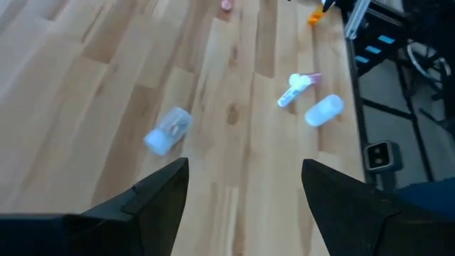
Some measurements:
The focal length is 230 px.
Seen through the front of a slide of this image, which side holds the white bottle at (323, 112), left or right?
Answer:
right
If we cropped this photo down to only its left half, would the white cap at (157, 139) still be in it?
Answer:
yes
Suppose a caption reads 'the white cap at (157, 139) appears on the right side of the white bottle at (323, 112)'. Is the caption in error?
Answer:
yes
